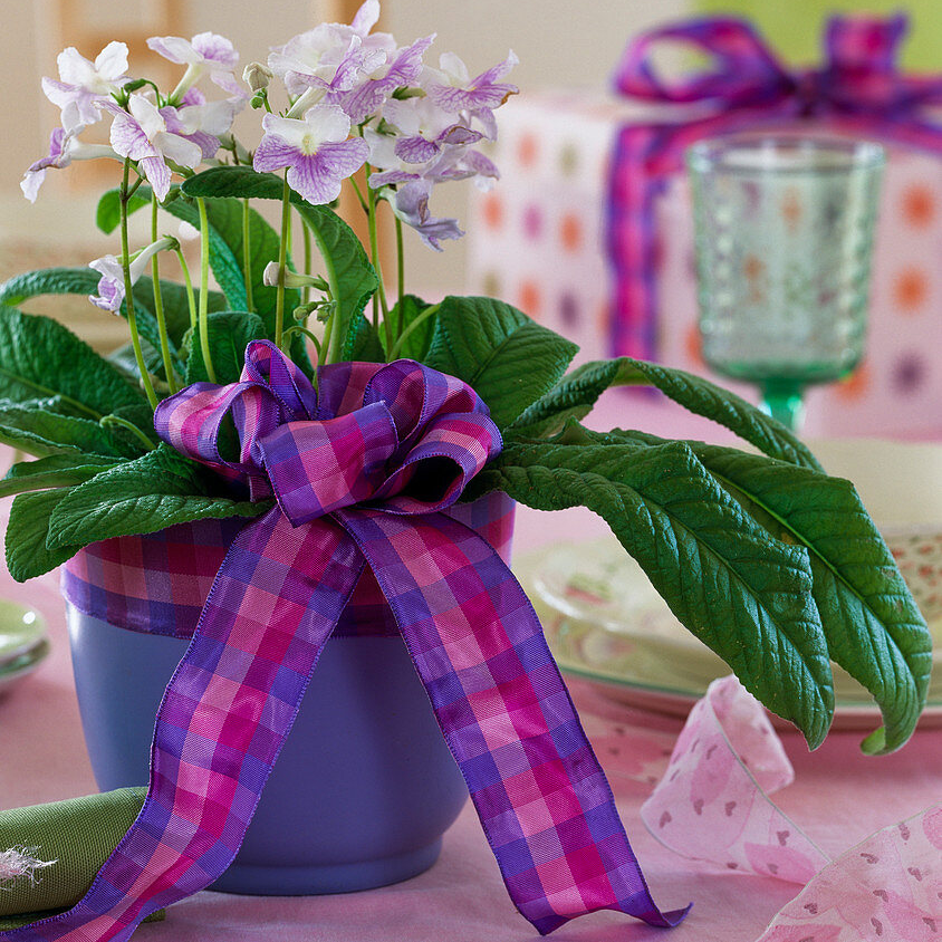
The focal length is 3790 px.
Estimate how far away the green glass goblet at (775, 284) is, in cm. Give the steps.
Edge pixels: (793, 135), (793, 432)
Actual size ≈ 9.6 cm
Size in the image = 432 - 135 = 297 px
Distance = focal length × actual size / size in the image = 3790 × 9.6 / 297 = 122.5 cm
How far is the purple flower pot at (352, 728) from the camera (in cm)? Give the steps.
Edge pixels: (99, 787), (513, 503)
Actual size ≈ 12.0 cm
Size in the image = √((513 - 99)² + (787 - 503)²) = 502 px
Distance = focal length × actual size / size in the image = 3790 × 12.0 / 502 = 90.6 cm
